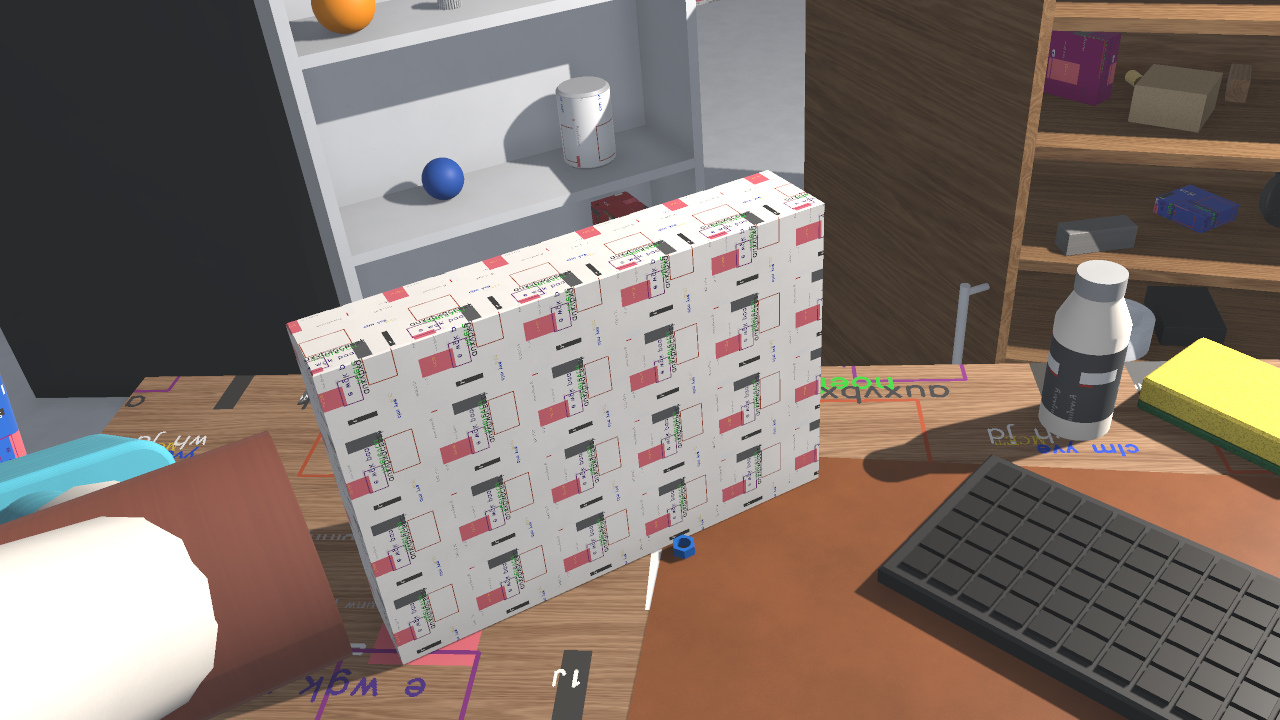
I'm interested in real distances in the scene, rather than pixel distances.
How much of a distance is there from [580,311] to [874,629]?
9.53 inches

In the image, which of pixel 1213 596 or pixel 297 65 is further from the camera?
pixel 297 65

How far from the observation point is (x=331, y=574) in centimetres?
65.4

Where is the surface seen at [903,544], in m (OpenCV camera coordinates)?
(0.154, 0.108, 0.618)

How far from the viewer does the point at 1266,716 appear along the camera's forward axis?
0.50 meters

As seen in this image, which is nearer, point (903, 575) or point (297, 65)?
point (903, 575)

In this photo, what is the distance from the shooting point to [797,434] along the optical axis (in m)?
0.66

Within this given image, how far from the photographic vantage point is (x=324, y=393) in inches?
19.07

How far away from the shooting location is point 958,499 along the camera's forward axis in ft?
2.11

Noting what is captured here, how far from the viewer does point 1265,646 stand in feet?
1.75

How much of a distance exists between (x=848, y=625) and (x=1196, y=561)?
0.20m

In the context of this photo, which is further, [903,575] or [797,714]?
[903,575]

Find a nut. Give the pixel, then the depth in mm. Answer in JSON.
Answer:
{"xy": [684, 542], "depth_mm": 648}

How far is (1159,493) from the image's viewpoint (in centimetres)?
65.4

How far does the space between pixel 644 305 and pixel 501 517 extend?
0.458 feet

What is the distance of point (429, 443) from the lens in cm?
52.6

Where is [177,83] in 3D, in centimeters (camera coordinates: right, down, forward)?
(-72.4, -43.3, 165.1)

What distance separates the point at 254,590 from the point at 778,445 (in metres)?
0.40
